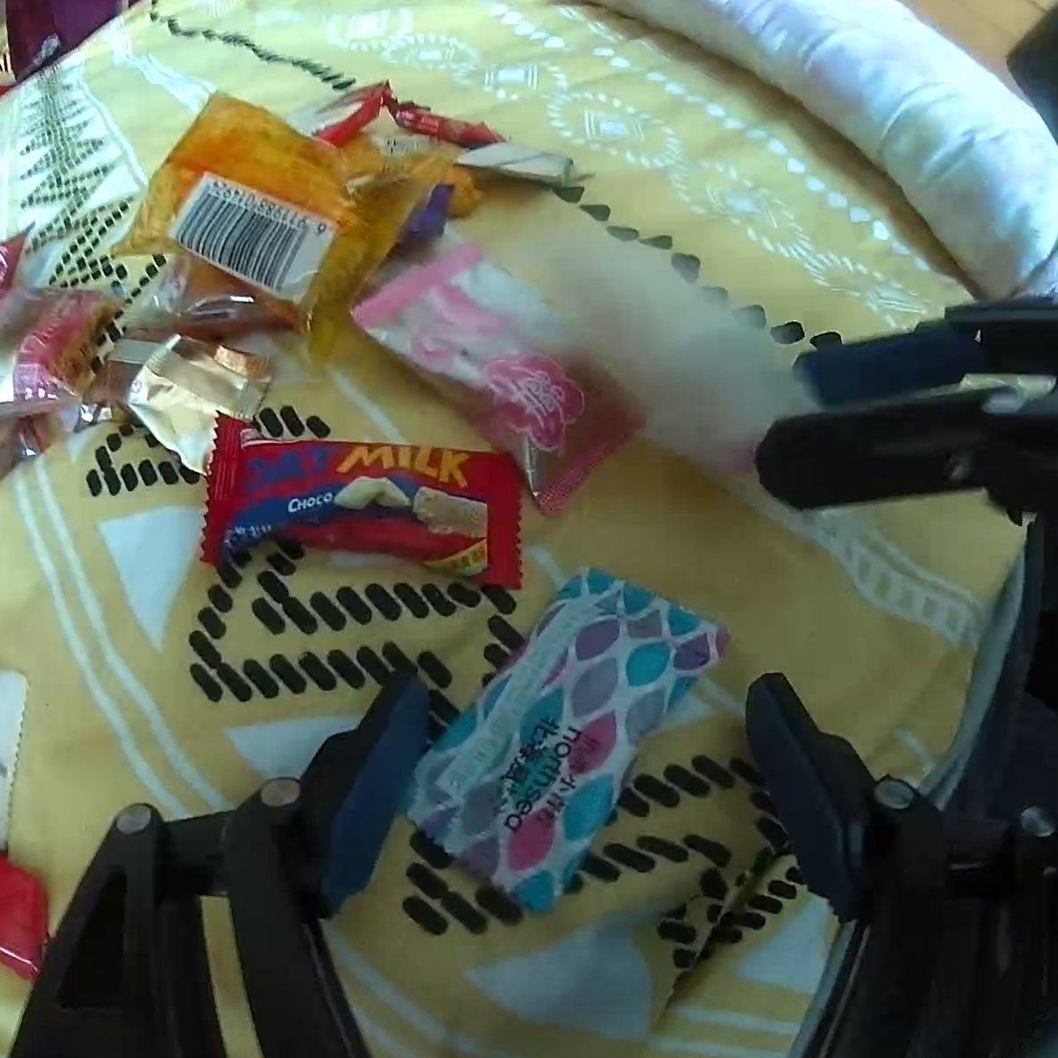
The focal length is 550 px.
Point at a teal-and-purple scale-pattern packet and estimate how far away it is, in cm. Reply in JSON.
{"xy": [518, 785], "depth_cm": 10.0}
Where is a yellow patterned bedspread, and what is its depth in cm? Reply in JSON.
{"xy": [651, 1005], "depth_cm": 8.8}
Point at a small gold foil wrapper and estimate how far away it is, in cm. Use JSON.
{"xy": [188, 401], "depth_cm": 11.1}
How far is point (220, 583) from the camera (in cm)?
10.4
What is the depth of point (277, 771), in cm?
9.1
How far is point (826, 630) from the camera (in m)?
0.129
